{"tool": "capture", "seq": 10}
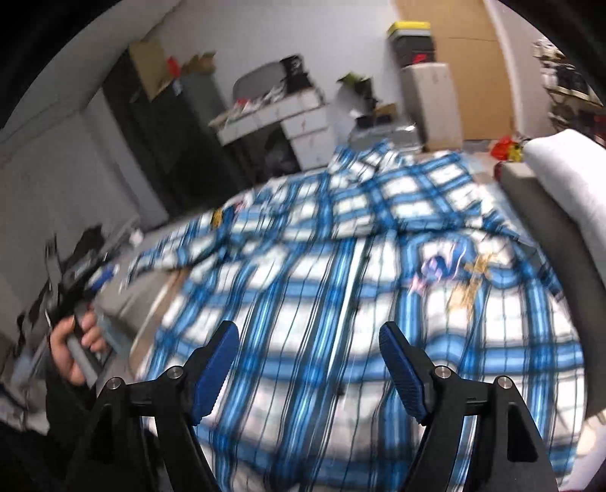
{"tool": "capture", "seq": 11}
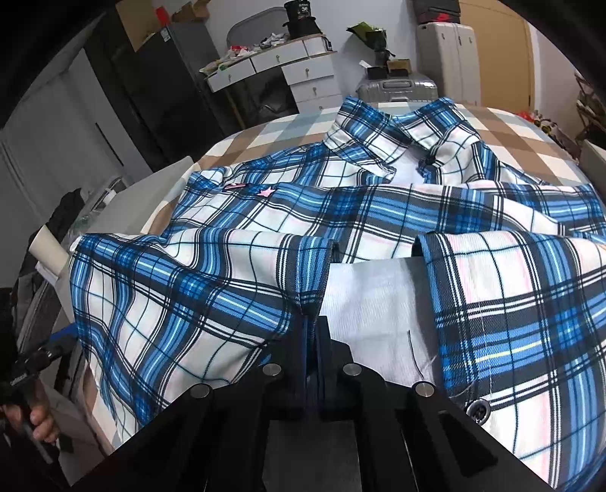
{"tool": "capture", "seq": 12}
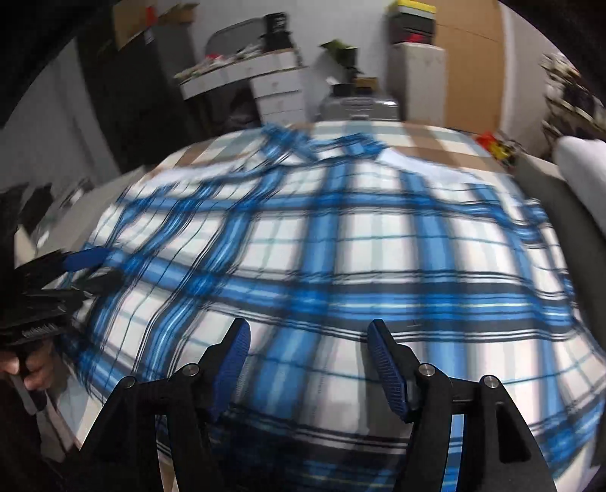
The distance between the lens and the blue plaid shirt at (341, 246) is 16.5 cm.
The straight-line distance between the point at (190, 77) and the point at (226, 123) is 51.4 cm.
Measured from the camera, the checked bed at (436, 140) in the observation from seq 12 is 34.6 cm away.
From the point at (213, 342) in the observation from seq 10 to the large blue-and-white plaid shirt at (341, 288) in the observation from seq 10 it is 20.2 cm.
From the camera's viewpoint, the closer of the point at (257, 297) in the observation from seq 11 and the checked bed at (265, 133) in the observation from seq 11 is the point at (257, 297) in the observation from seq 11.
